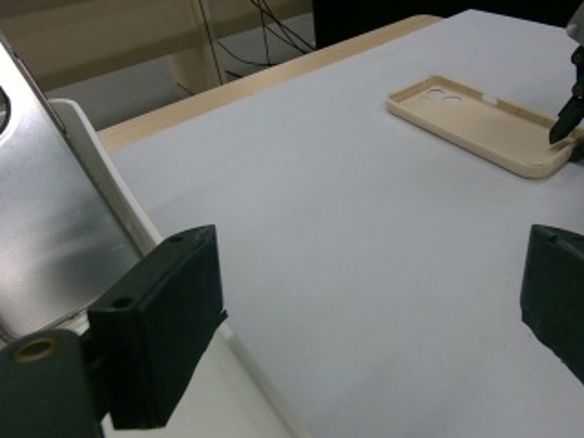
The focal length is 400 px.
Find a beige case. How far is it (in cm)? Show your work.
Position in the image: (484, 123)
Endpoints: (397, 92), (566, 159)
Apparent size = √((566 - 397)² + (159 - 92)²) = 182 px
True size ≈ 17.1 cm
Depth = focal length · true size / apparent size = 400 · 17.1 / 182 = 37.6 cm
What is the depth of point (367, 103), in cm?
40.7
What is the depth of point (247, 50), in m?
2.227
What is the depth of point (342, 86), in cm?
43.8
